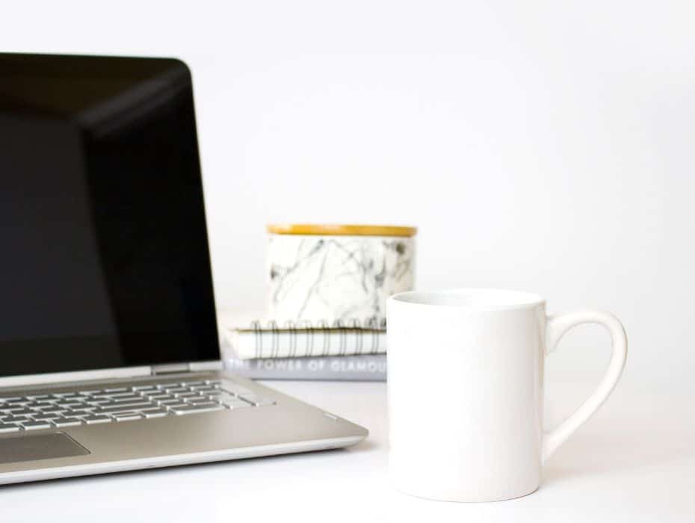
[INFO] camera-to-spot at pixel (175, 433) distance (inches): 30.9
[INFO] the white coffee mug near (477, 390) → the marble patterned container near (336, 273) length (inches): 12.9
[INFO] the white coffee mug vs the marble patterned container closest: white coffee mug
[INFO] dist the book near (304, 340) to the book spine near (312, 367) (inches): 0.9
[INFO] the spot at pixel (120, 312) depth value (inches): 37.1
